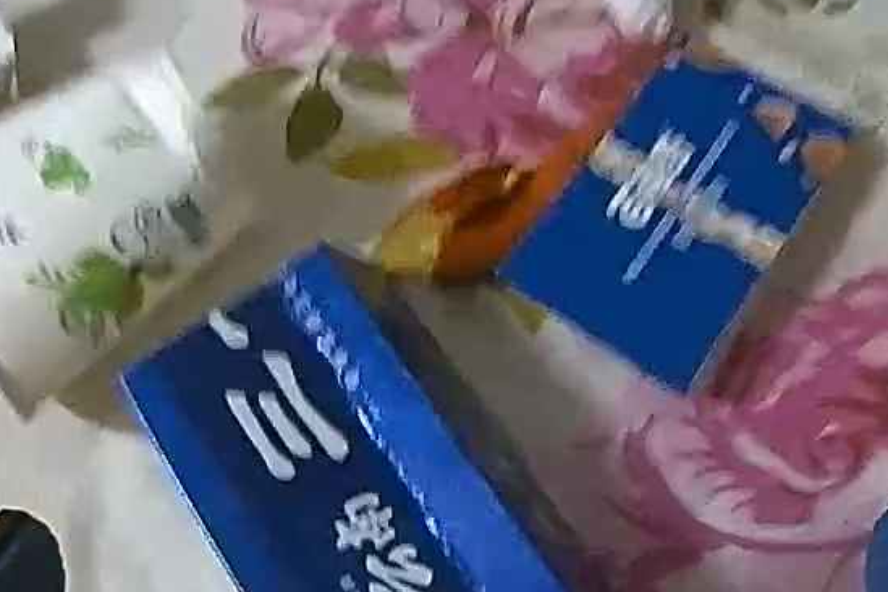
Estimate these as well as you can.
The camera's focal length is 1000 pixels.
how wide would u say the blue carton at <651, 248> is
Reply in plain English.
Around 5.5 centimetres across.
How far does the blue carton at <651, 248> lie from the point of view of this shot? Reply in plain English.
It's about 24.7 centimetres away.
